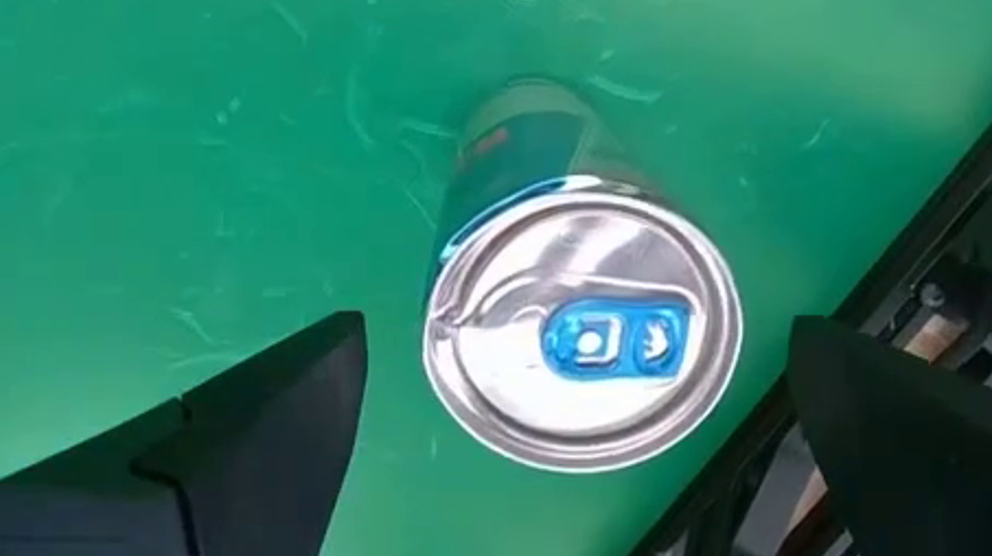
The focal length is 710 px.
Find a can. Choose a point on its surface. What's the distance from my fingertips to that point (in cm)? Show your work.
Where the fingertips would meet: pixel (585, 344), depth ≈ 10.9 cm
Can: pixel (583, 303), depth ≈ 13.4 cm
Ahead = object depth - fingertip depth = 13.4 - 10.9 = 2.5 cm
Right of the fingertips ≈ 0.2 cm
Down from the fingertips ≈ -0.3 cm
Distance = √(ahead² + right² + down²) = √(2.5² + 0.2² + (-0.3)²) = 2.5 cm
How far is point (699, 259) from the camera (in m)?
0.135
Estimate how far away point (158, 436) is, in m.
0.066
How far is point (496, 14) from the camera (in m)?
0.230
